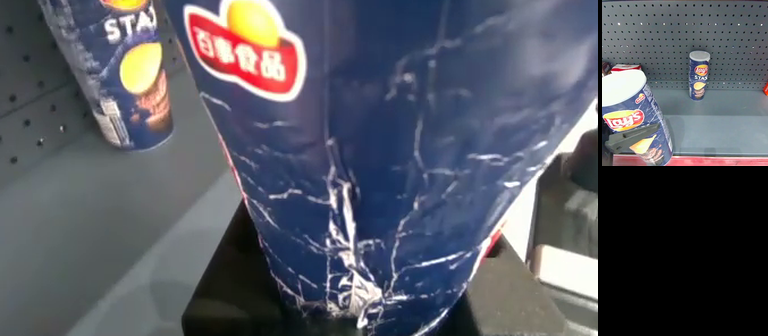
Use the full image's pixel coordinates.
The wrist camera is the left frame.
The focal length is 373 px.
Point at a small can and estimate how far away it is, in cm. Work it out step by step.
Location: (118, 56)
Opposite edges: (66, 60), (156, 17)
Size in pixels = √((156 − 66)² + (60 − 17)²) = 100 px
Physical size ≈ 7.7 cm
Depth = focal length × physical size ÷ size in pixels = 373 × 7.7 ÷ 100 = 28.7 cm
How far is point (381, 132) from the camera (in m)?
0.043
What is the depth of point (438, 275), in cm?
6.2
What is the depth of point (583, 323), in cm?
40.0
